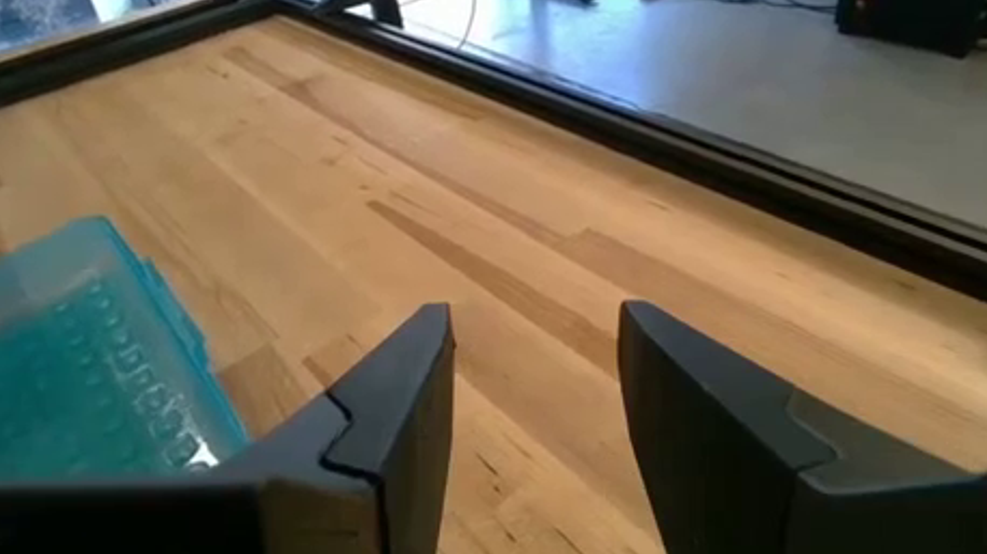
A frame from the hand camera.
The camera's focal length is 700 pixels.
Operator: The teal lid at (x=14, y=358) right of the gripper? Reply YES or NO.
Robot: NO
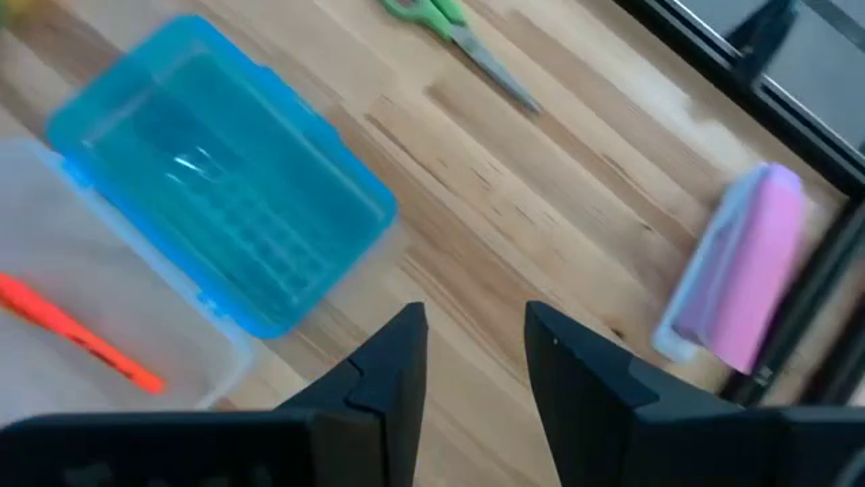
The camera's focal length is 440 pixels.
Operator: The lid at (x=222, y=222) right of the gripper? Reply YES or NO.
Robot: NO
